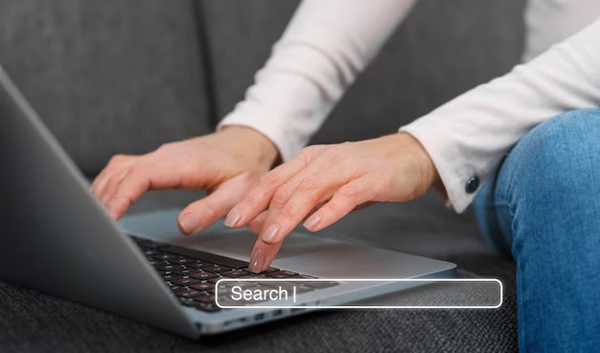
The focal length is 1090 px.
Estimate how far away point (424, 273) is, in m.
0.88
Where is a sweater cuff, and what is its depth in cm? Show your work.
Location: (448, 162)
Endpoints: (420, 119), (472, 200)
Size in the image = √((472 − 420)² + (200 − 119)²) = 96 px
Real size ≈ 8.9 cm
Distance = focal length × real size ÷ size in the image = 1090 × 8.9 ÷ 96 = 101.1 cm
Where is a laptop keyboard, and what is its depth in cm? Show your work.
Location: (206, 272)
Endpoints: (150, 265), (336, 284)
Size in the image = √((336 − 150)² + (284 − 265)²) = 187 px
Real size ≈ 15.2 cm
Distance = focal length × real size ÷ size in the image = 1090 × 15.2 ÷ 187 = 88.6 cm
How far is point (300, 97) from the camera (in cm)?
122.8
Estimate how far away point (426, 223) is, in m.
1.28
